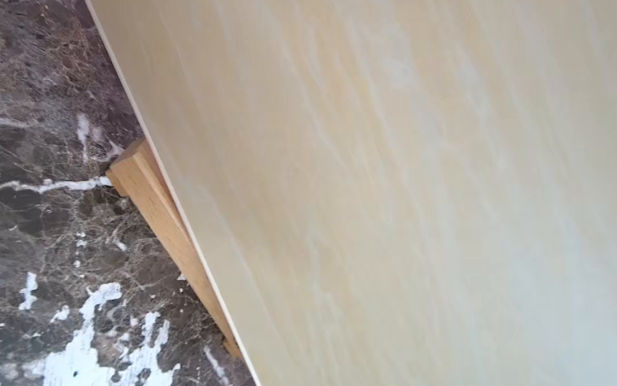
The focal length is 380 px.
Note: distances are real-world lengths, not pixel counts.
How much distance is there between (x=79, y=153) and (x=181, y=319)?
0.132 metres

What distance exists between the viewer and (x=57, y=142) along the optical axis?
19.8cm

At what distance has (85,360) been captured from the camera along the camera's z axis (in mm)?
206

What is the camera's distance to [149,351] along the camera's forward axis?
0.242 m

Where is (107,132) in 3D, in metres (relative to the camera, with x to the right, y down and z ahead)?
(-0.129, -0.037, 0.223)

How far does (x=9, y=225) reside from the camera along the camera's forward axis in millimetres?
176

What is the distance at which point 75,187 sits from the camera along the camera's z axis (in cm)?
20.5

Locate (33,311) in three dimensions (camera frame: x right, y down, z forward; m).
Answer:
(-0.156, 0.063, 0.184)

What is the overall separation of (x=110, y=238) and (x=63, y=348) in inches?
2.68

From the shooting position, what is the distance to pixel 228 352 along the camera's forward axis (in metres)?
0.298

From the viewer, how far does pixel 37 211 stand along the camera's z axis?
0.188 m

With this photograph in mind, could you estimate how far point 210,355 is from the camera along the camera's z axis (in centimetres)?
28.2

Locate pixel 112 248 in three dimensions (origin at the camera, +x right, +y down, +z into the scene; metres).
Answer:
(-0.127, 0.034, 0.223)

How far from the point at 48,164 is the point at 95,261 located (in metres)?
0.062

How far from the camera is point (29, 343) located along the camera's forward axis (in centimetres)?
18.2
